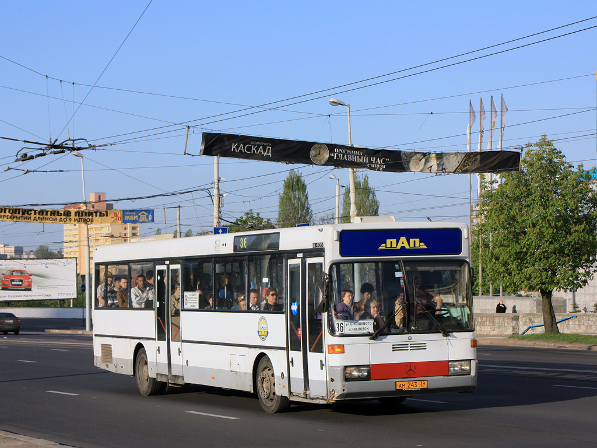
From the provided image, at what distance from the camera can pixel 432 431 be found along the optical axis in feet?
31.0

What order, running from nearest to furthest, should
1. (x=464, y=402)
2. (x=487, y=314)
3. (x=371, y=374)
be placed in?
(x=371, y=374), (x=464, y=402), (x=487, y=314)

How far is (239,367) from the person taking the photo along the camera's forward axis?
39.7ft

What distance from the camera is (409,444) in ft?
28.1

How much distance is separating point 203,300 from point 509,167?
16.7 meters

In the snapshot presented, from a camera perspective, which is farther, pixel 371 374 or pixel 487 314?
pixel 487 314

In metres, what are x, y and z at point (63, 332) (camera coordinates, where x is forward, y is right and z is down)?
(53.25, -16.37, 7.57)

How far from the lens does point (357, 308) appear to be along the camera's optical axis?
33.5 feet

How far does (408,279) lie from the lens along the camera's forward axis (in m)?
10.4

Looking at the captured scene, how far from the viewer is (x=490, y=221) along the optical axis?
2917 centimetres

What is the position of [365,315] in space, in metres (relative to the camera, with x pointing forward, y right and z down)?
(10.22, 0.90, 1.22)

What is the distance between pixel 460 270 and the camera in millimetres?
10727

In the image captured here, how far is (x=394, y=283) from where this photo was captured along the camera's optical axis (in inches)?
408

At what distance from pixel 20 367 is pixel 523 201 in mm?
18607

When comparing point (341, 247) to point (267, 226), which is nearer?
point (341, 247)

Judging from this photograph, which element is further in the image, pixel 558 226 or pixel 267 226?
pixel 267 226

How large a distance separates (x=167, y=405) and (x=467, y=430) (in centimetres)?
572

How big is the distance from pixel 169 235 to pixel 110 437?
19.2 feet

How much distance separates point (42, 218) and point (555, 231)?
30.6m

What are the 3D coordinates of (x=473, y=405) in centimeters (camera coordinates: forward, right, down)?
(1176, 268, 279)

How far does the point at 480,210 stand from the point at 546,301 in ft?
14.7

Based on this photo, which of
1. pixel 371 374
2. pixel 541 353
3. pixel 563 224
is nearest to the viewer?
pixel 371 374

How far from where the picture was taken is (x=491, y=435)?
9.02m
